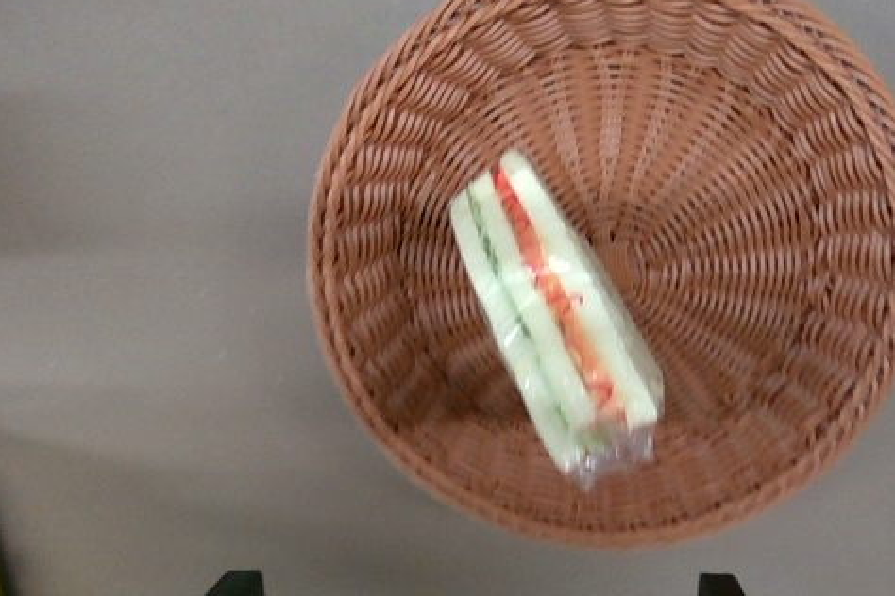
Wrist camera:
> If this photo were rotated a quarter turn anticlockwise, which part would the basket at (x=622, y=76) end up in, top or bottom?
Top.
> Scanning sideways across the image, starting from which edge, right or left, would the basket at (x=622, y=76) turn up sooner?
Right.
